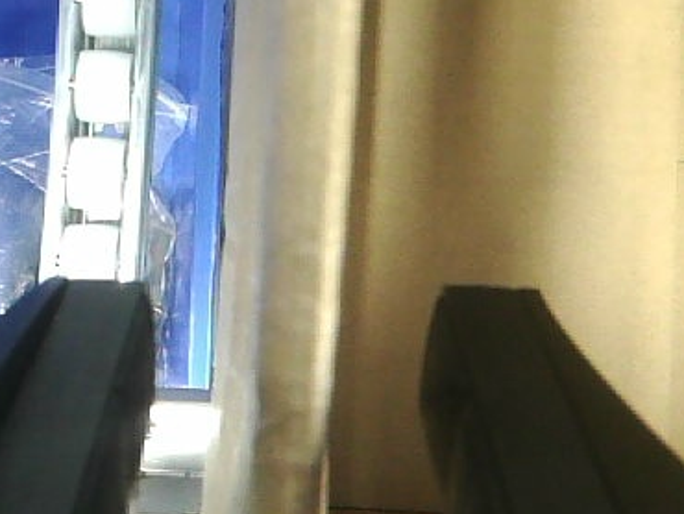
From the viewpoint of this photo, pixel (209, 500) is 116 millimetres away.
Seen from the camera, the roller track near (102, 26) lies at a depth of 377 millimetres.
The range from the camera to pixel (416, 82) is 337 millimetres.
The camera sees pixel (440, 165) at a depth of 340 millimetres.
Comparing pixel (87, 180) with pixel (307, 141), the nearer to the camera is pixel (307, 141).
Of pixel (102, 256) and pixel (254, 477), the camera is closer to pixel (254, 477).
